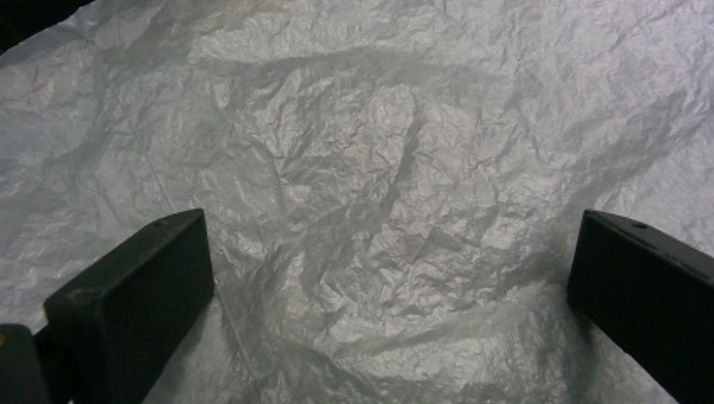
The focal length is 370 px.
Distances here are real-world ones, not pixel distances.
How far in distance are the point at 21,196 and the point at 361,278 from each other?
0.346 feet

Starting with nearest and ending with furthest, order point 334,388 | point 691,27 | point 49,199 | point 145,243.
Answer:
1. point 145,243
2. point 334,388
3. point 49,199
4. point 691,27

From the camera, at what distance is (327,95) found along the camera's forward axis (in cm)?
12.7

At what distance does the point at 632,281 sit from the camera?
0.070 metres

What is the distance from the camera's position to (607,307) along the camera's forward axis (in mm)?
76

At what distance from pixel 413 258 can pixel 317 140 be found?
0.159 feet

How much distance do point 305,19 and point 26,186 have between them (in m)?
0.110

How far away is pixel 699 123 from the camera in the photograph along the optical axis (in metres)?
0.121

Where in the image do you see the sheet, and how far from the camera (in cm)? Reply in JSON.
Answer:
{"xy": [362, 127], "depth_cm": 12.1}

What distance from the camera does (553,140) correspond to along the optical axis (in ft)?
0.387

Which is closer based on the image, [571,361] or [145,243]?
[145,243]

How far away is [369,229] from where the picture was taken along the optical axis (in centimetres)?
10.5

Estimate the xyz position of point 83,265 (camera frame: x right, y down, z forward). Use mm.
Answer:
(-75, 18, 100)

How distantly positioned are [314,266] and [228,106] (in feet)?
0.211

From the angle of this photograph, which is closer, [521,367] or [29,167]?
[521,367]

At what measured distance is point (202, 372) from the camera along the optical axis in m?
0.085

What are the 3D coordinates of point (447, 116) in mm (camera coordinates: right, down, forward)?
(30, -28, 122)

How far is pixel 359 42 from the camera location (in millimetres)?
137
